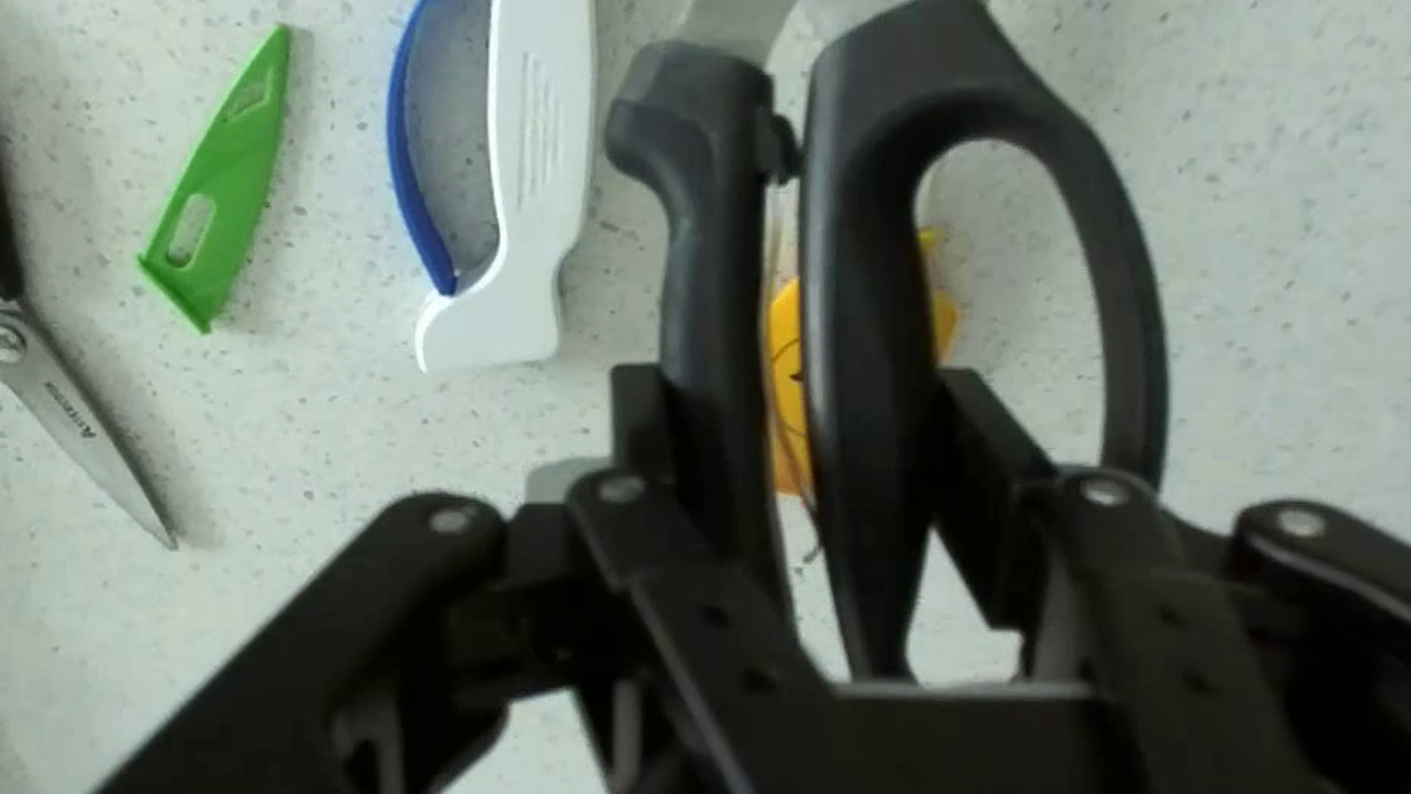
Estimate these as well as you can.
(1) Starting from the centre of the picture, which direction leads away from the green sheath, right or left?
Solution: right
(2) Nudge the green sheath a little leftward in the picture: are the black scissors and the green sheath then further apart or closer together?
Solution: further apart
